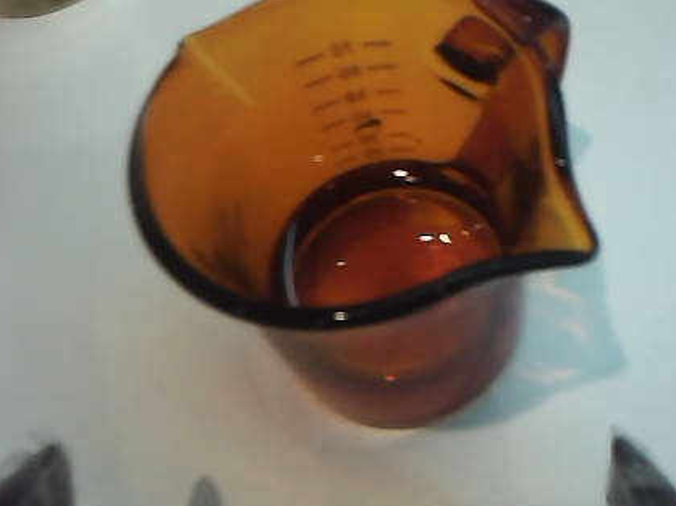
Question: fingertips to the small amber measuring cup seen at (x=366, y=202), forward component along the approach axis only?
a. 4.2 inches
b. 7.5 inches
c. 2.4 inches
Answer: c

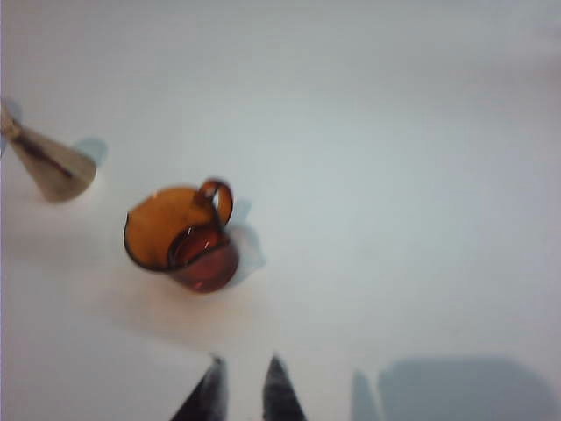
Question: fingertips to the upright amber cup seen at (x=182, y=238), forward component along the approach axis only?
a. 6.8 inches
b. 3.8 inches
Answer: a

